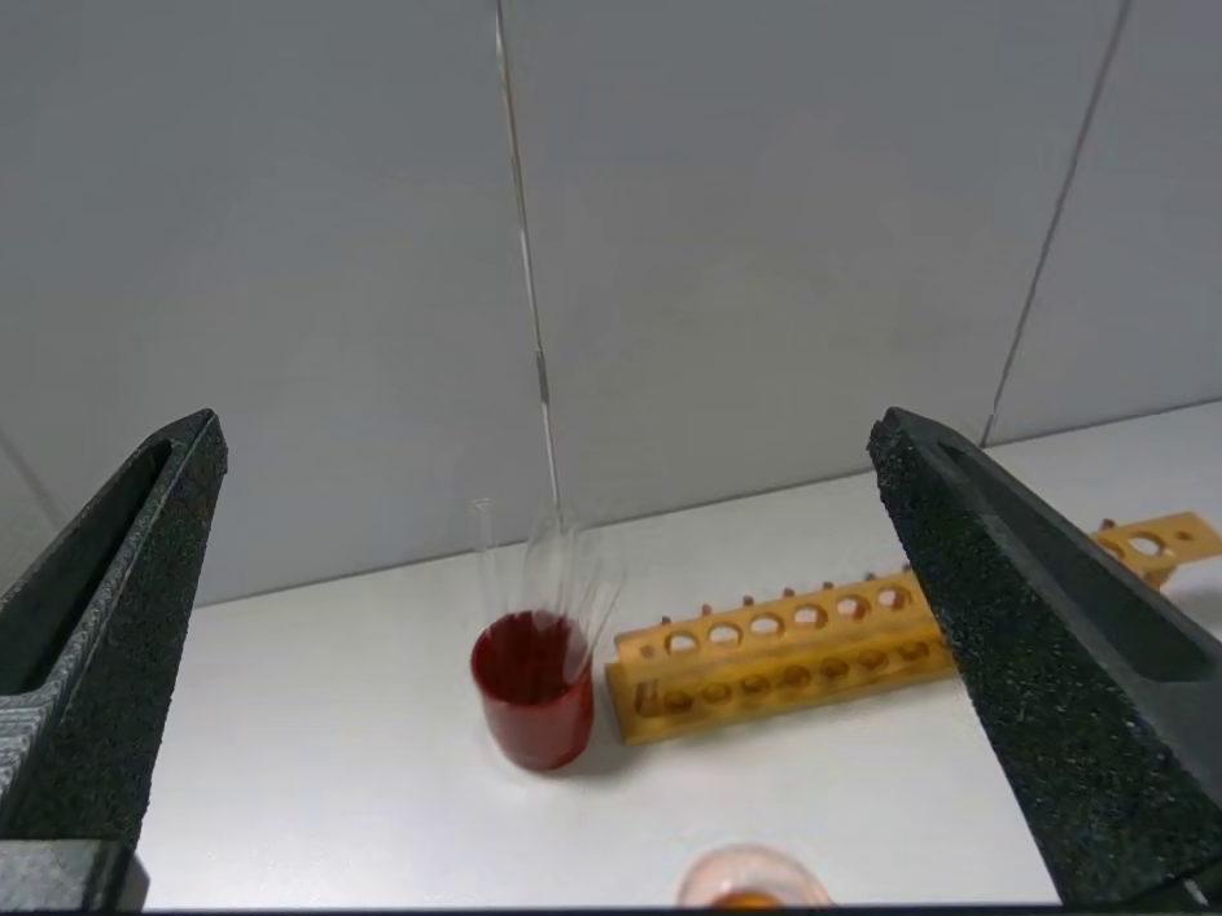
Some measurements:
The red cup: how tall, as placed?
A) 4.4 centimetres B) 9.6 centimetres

B

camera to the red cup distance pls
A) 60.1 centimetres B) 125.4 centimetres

A

